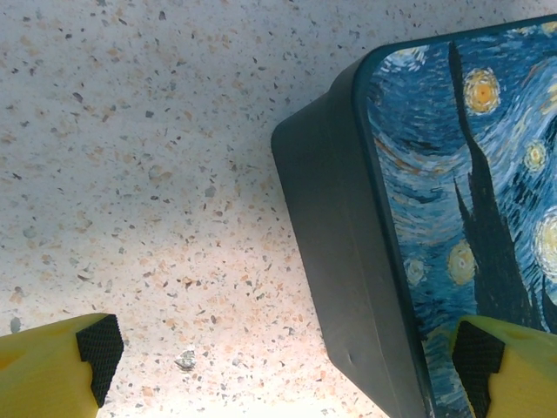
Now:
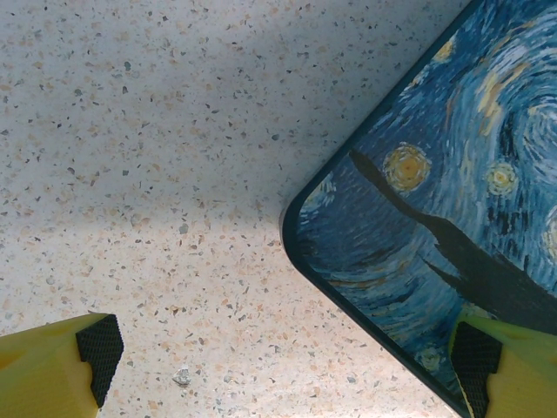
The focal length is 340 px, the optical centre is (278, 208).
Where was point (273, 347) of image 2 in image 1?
[287, 329]
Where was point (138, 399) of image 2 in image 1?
[130, 384]
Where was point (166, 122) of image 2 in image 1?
[206, 66]
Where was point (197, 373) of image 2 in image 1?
[205, 355]
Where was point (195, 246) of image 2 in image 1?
[220, 213]
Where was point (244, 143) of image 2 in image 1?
[287, 110]
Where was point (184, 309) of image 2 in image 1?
[198, 282]
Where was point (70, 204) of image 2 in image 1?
[71, 139]
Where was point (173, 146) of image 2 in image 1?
[211, 96]
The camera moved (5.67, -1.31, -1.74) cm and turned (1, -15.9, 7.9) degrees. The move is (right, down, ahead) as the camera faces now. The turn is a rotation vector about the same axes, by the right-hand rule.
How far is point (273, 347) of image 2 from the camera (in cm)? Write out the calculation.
Match in image 1: (287, 329)
Lens distortion: small
Without the rotation = (287, 329) rotated by (-1, 15.9, -7.9) degrees = (403, 333)
Disparity in x = 403 - 273 = 130 px
Pixels from centre = 403 - 278 = 125 px
Depth = (focal length * move right - pixels from centre * move ahead) / disparity = (340 * 5.67 - 125 * (-1.74)) / 130 = (1927.8 - (-217.5)) / 130 = 2145.3 / 130 = 16.5 cm
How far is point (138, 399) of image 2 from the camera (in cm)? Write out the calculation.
Match in image 1: (130, 384)
Lens distortion: small
Without the rotation = (130, 384) rotated by (-1, 15.9, -7.9) degrees = (255, 391)
Disparity in x = 255 - 138 = 117 px
Pixels from centre = 255 - 278 = -23 px
Depth = (focal length * move right - pixels from centre * move ahead) / disparity = (340 * 5.67 - (-23) * (-1.74)) / 117 = (1927.8 - 40.02) / 117 = 1887.78 / 117 = 16.1 cm
